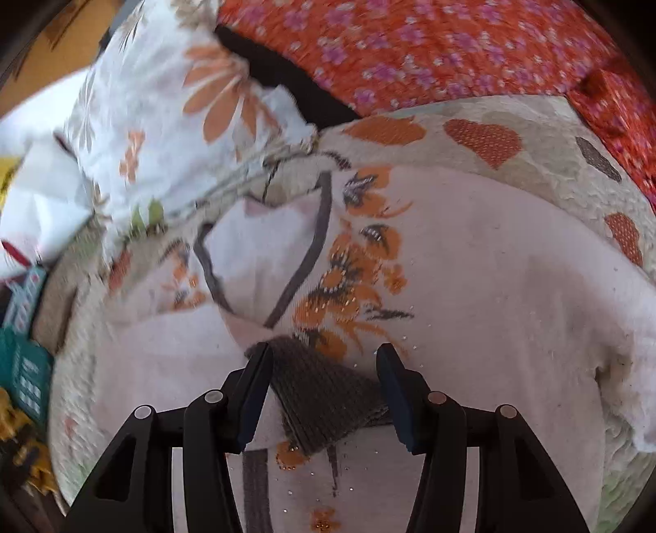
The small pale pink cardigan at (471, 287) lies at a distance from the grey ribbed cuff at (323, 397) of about 4.1 in.
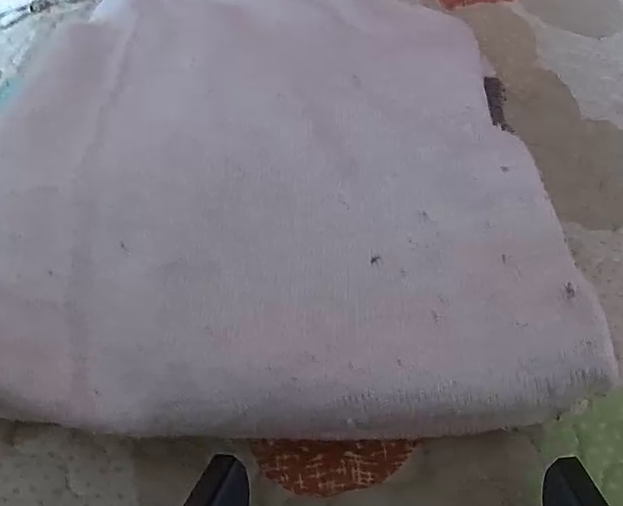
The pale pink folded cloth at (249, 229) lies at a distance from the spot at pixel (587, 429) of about 4.3 in.
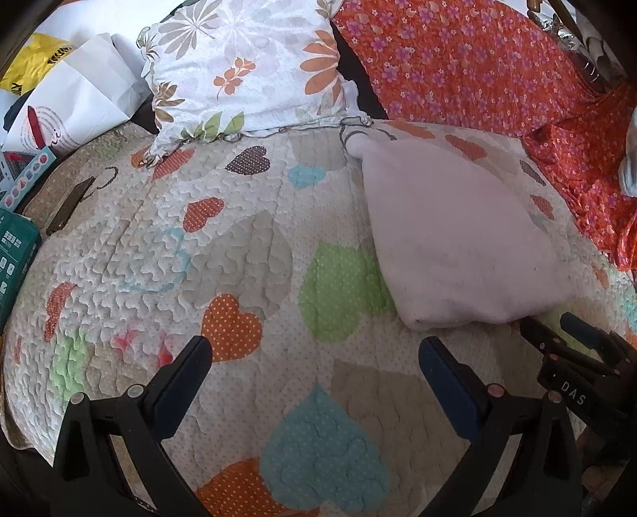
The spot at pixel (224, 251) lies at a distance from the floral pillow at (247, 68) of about 13.6 in.
